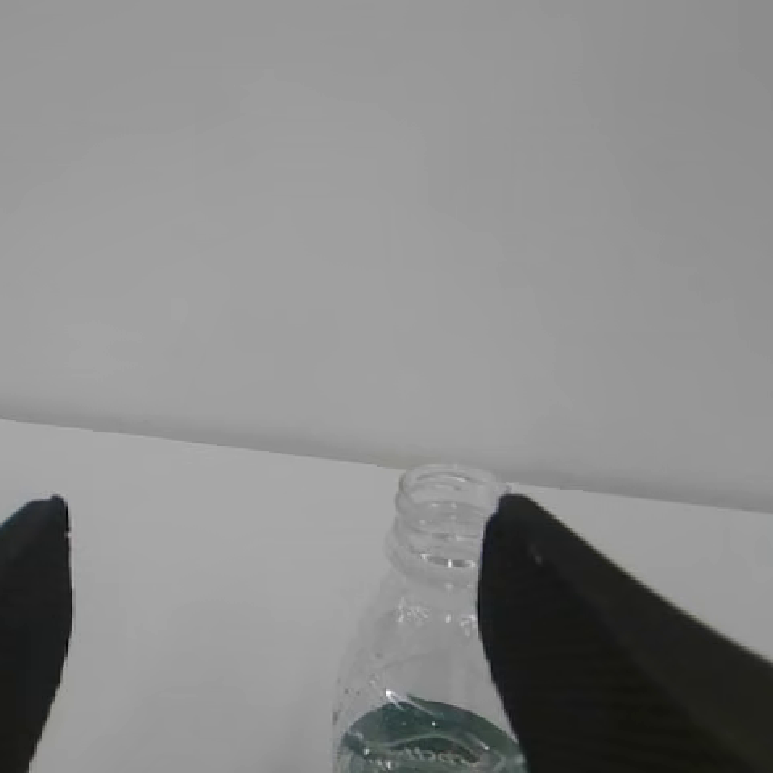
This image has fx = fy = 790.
<question>For alignment with the bottle at (419, 707), would you move the gripper left or right?</question>
<answer>Right.</answer>
<question>What forward distance along the tool axis separates the fingertips from the bottle at (419, 707)? Use centimeters.</question>
<answer>5.1 cm.</answer>
